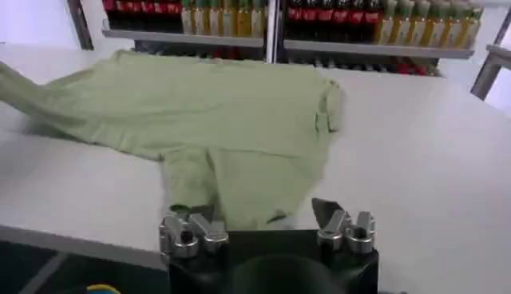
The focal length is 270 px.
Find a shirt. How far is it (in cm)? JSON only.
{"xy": [215, 112], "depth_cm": 43.6}
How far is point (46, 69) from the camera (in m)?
0.61
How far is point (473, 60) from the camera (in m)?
1.61
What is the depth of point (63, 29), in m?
2.06
